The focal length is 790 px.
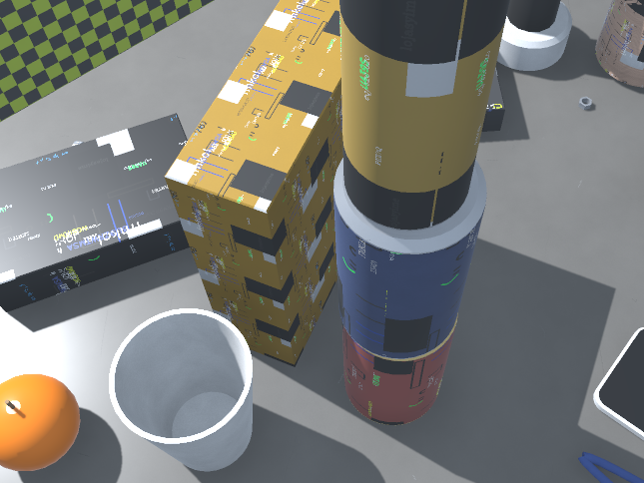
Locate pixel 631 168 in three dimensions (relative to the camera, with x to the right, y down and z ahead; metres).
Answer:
(0.250, -0.059, 0.631)

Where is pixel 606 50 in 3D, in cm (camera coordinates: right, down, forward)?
(24.2, -16.3, 66.4)

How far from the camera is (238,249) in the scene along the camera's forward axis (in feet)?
1.42

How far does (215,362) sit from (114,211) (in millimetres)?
148

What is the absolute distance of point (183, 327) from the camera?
1.565 ft

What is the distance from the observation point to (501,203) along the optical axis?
0.62 meters

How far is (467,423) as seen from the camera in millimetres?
529

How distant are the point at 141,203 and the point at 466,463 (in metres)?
0.29

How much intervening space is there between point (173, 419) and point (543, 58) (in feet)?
1.39

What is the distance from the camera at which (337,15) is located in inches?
17.65

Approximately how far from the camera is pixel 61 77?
1.04 m

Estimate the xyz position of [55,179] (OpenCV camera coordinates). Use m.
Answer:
(-0.198, -0.046, 0.598)

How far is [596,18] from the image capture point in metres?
0.72

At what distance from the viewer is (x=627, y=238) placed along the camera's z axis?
59.8cm

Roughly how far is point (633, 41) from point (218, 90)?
348 mm

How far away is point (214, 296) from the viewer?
506 millimetres
